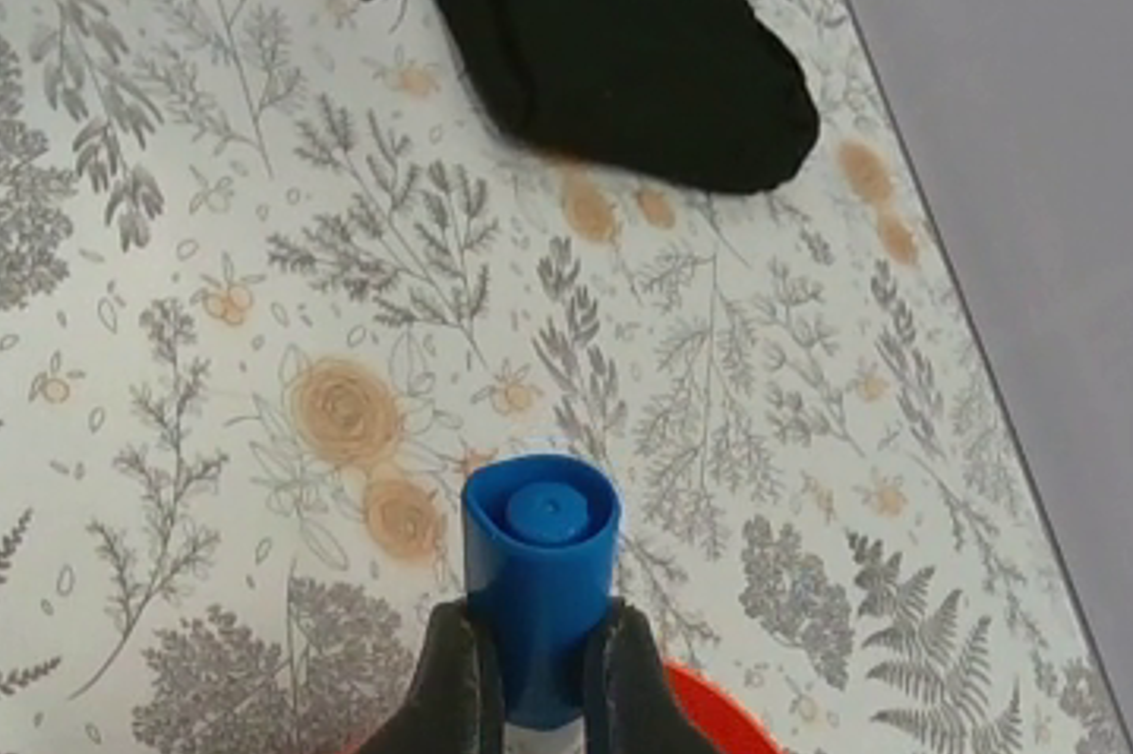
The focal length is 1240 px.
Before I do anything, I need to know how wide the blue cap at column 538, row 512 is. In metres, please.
Around 0.015 metres.

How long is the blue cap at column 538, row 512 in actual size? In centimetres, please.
Around 3.1 centimetres.

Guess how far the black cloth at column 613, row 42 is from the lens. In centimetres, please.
Around 54.3 centimetres.

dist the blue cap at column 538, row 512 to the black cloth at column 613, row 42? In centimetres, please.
Around 45.8 centimetres.

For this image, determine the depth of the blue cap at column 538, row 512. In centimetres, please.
Around 13.0 centimetres.

